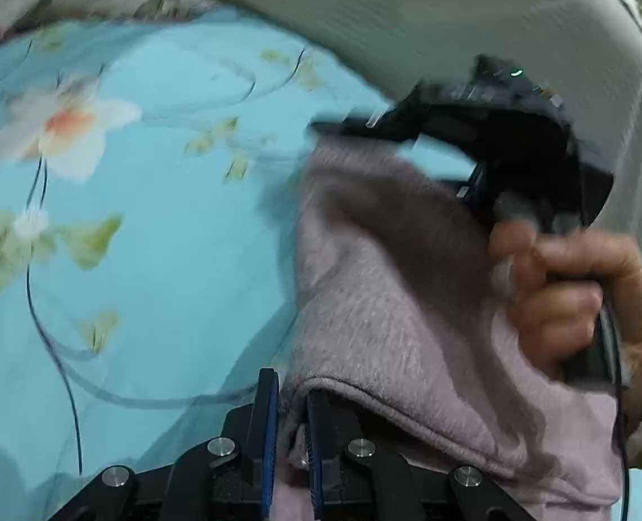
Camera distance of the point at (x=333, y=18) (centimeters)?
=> 36.8 cm
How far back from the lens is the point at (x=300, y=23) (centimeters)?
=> 38.2 cm
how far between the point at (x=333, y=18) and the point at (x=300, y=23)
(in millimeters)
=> 45 mm
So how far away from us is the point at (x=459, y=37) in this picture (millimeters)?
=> 336 mm
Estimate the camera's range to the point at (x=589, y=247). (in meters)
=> 0.133 m
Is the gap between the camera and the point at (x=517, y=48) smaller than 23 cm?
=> No
